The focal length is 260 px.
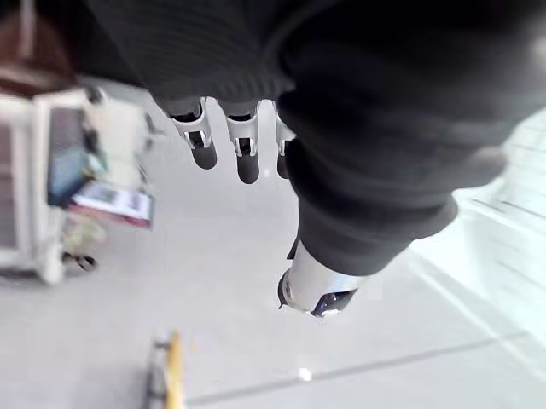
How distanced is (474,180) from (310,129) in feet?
0.17

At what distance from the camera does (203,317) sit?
0.72m

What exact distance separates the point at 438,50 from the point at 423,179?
0.117 ft

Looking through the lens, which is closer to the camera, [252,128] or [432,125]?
[432,125]

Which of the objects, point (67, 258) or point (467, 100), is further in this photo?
point (67, 258)

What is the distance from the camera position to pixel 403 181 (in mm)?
77

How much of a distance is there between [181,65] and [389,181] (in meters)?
0.07

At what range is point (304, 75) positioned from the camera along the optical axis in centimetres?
7.0

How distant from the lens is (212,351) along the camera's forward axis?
2.114 ft

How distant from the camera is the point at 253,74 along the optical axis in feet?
0.27

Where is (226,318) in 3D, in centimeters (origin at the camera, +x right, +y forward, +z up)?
(-15.3, 75.1, -30.2)

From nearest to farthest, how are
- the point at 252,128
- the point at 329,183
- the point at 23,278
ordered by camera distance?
the point at 329,183 → the point at 252,128 → the point at 23,278

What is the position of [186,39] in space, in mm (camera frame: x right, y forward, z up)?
(-26, 73, 49)

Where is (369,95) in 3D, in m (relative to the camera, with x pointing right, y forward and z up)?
(0.021, 0.060, 0.027)

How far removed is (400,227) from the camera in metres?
0.09

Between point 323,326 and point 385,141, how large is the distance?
0.89 m

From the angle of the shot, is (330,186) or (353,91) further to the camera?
(330,186)

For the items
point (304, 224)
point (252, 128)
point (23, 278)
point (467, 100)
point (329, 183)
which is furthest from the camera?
point (23, 278)

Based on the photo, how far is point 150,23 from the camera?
0.07 meters

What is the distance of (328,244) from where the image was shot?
0.12 m

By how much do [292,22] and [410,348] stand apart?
1091mm

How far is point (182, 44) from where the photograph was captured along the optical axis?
75 mm

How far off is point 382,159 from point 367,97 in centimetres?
1.8
